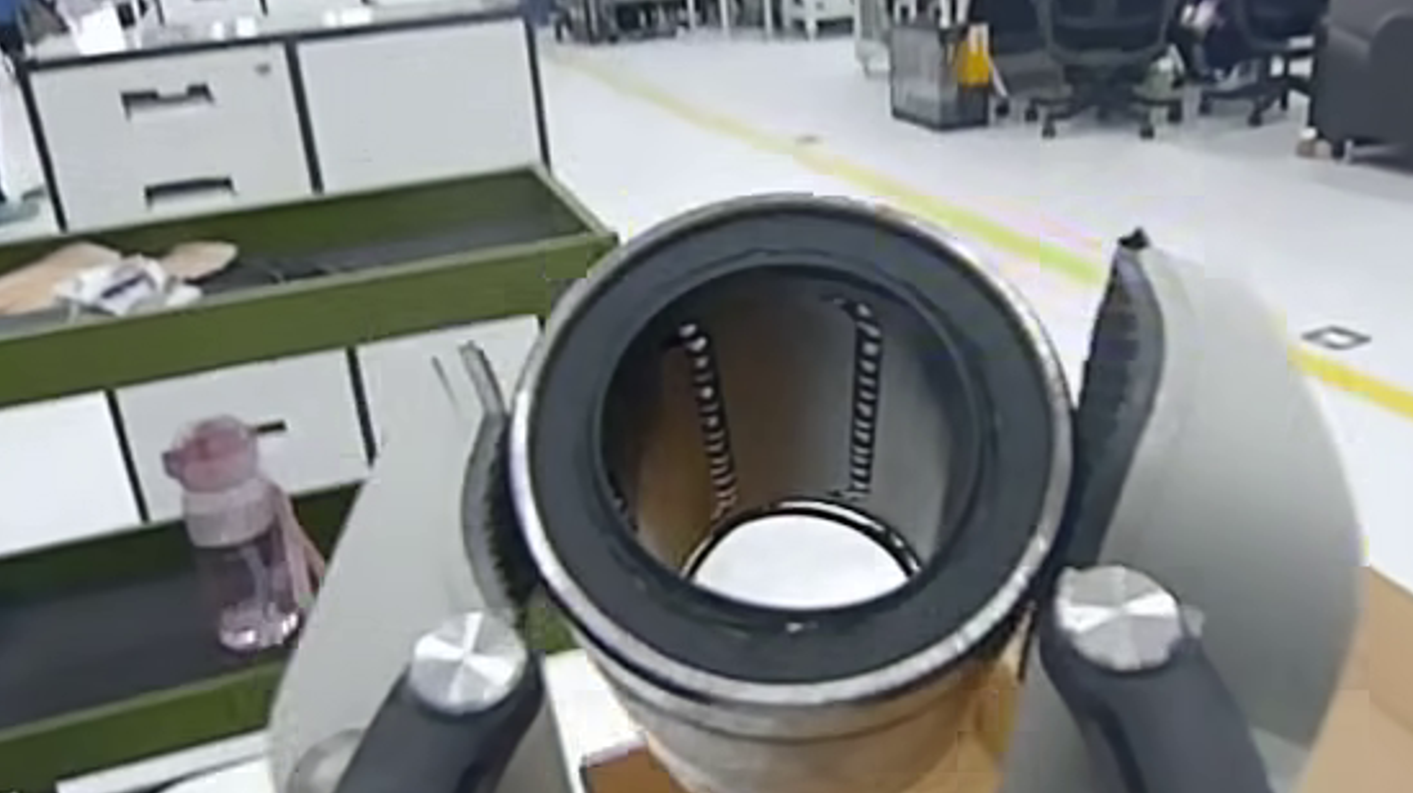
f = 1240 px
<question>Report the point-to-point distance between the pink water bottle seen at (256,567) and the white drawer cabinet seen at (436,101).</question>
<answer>89 cm</answer>
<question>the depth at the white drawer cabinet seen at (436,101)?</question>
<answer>181 cm</answer>
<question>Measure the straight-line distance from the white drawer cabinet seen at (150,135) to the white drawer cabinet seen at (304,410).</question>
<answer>53 cm</answer>
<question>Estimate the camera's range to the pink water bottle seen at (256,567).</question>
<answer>112 cm</answer>
